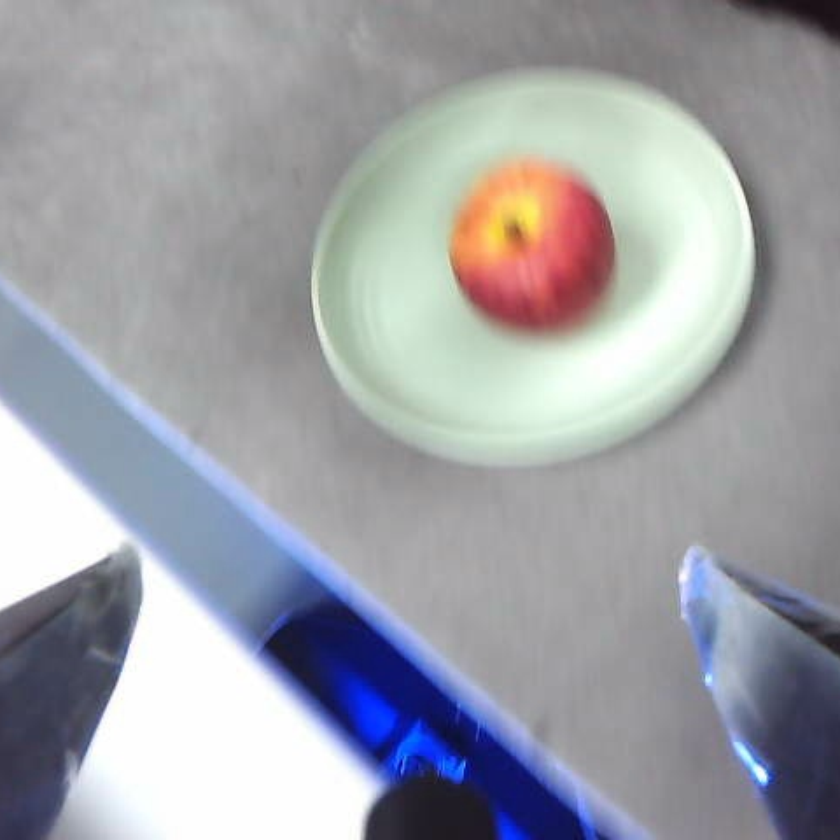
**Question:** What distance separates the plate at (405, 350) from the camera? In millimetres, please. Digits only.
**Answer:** 387

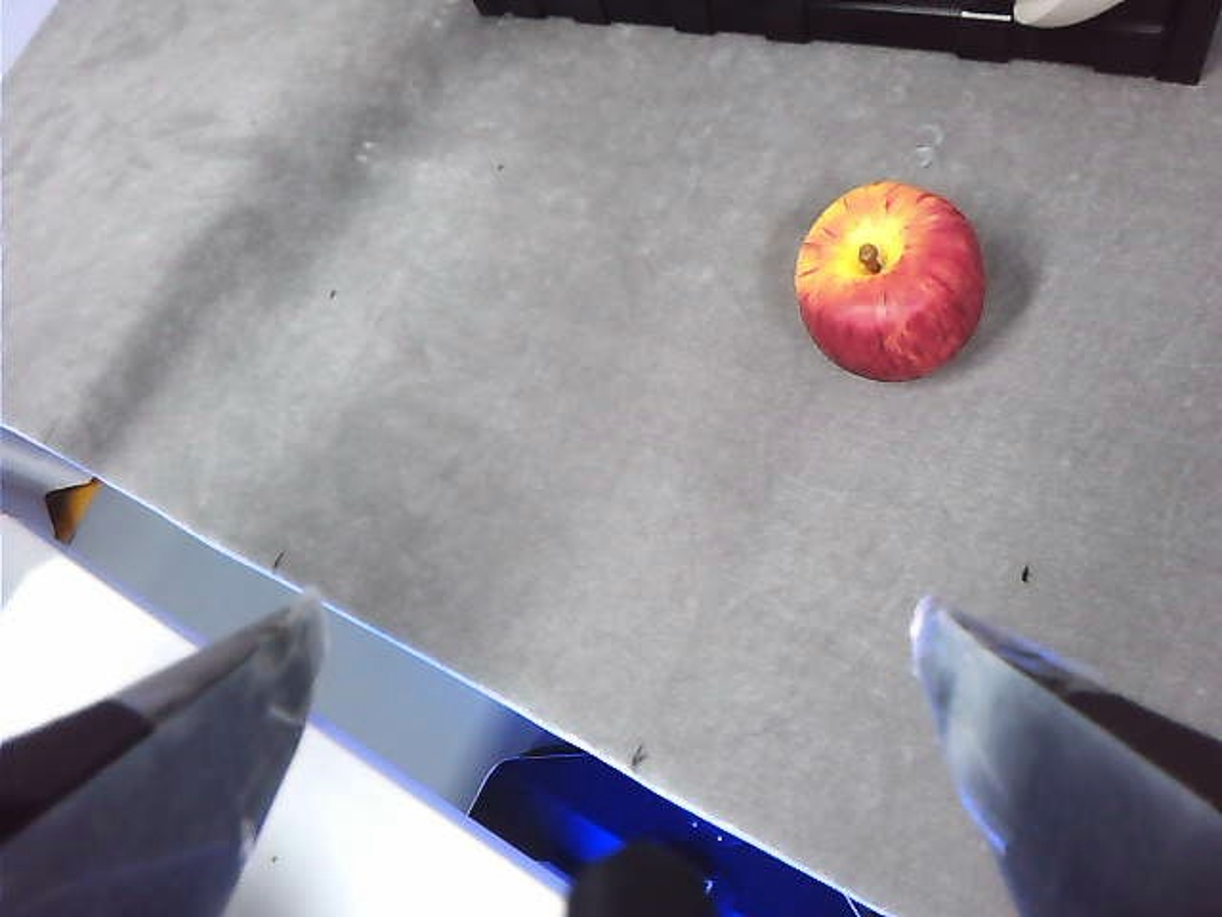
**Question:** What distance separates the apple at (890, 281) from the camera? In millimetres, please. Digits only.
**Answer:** 312

